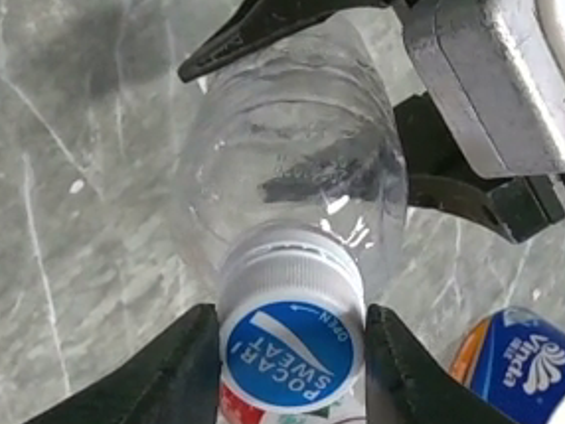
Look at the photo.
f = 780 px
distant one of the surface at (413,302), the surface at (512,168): surface at (413,302)
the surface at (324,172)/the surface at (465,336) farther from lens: surface at (465,336)
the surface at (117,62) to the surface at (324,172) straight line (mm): 238
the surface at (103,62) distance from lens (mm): 393
